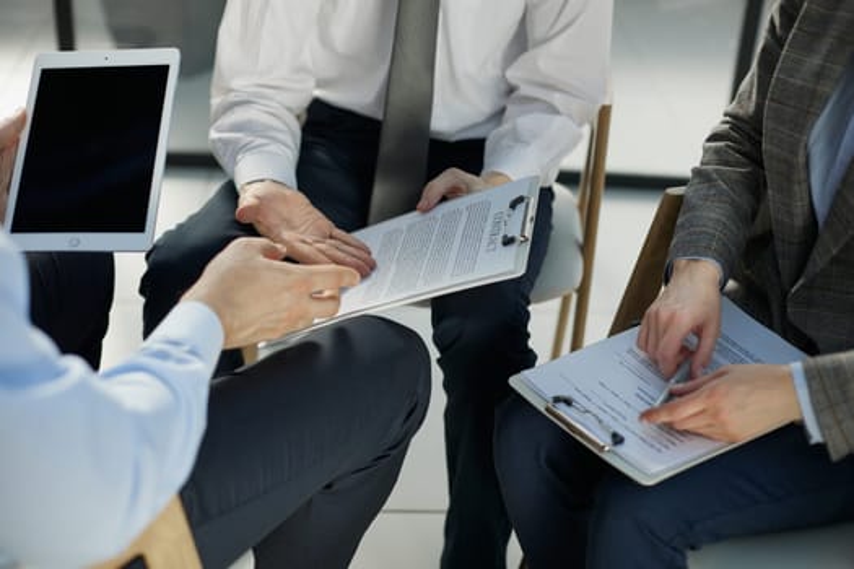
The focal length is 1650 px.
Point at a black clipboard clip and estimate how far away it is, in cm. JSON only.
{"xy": [581, 428], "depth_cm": 165.8}
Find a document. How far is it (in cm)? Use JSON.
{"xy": [631, 390], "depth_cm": 172.7}
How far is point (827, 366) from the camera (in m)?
1.621
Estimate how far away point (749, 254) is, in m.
1.939
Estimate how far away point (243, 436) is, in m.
1.578
